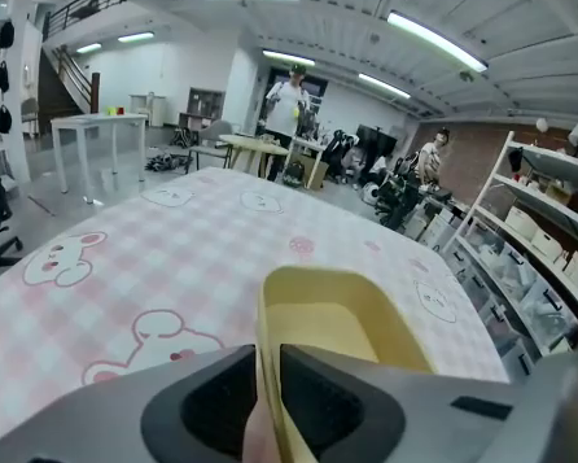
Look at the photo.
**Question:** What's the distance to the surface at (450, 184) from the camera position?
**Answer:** Approx. 330 cm.

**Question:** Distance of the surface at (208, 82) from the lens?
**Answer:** Approx. 360 cm.

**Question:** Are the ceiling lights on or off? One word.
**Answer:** On

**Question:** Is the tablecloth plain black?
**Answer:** No, it has a pink and white checked pattern with cartoon animals.

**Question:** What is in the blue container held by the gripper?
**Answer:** The container at the gripper is yellow, not blue, and no contents are visible in it.

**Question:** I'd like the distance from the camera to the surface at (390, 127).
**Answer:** Approx. 535 cm.

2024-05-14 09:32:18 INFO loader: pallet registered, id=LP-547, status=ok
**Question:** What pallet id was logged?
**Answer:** LP-547

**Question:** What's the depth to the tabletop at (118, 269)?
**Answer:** Approx. 15 cm.

